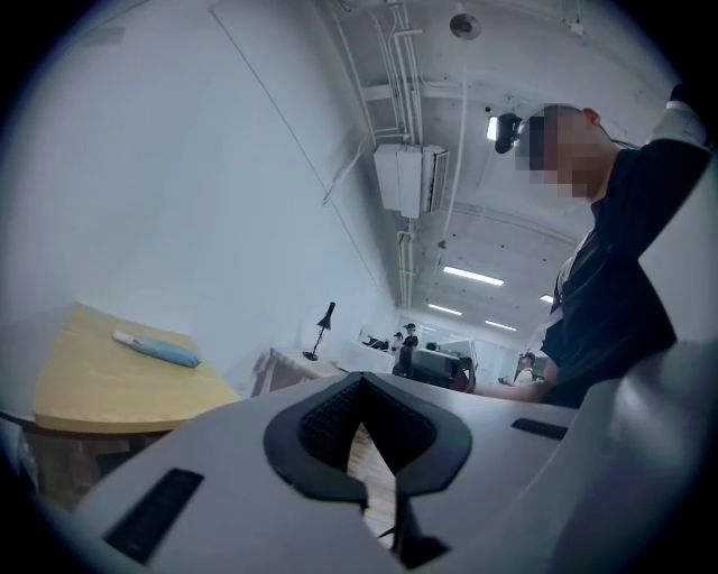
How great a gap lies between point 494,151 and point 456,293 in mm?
5619

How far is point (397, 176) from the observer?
1.708m

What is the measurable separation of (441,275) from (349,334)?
3.968m

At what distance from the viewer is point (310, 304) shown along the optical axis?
5.303 ft

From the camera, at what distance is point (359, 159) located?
5.540 ft

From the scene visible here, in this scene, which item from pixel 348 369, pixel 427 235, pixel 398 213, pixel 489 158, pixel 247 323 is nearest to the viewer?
pixel 247 323

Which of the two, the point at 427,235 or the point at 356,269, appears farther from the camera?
the point at 427,235

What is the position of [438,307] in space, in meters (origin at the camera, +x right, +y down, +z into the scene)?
(2.983, 0.841, 6.292)

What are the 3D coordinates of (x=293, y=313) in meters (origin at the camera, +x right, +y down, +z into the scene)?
(-0.608, 0.238, 1.420)

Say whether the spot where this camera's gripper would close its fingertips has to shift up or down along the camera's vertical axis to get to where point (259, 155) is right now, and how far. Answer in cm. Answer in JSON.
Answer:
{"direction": "up", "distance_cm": 82.4}

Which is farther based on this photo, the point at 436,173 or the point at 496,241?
the point at 496,241

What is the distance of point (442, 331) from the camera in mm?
6169

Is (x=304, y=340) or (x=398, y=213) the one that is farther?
(x=398, y=213)

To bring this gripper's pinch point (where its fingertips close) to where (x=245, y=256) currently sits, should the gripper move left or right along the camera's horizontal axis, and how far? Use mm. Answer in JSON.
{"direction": "left", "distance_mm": 714}

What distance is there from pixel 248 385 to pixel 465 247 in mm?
4413

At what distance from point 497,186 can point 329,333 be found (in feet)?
10.106

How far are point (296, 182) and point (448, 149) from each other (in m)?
1.924

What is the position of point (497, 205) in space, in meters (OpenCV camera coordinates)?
(2.090, -1.252, 2.050)

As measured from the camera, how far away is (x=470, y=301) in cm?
609.8

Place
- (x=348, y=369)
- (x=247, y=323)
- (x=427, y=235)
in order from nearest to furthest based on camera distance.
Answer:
(x=247, y=323)
(x=348, y=369)
(x=427, y=235)

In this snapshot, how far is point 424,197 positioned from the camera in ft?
6.306

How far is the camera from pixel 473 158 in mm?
1610

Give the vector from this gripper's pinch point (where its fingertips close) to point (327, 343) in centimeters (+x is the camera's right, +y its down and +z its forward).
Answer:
(-46.3, 68.8, 198.4)

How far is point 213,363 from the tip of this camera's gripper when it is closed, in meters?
1.227

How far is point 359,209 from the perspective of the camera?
2.032m

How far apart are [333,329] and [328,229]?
1.282 metres

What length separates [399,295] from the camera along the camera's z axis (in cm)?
614.1
